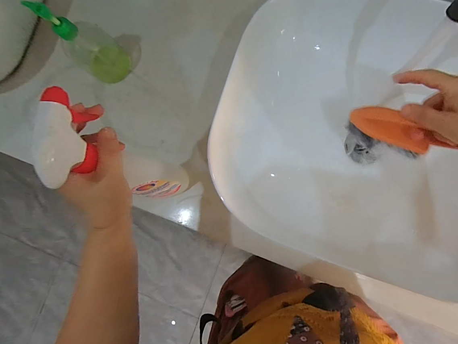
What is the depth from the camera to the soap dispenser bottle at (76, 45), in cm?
43.3
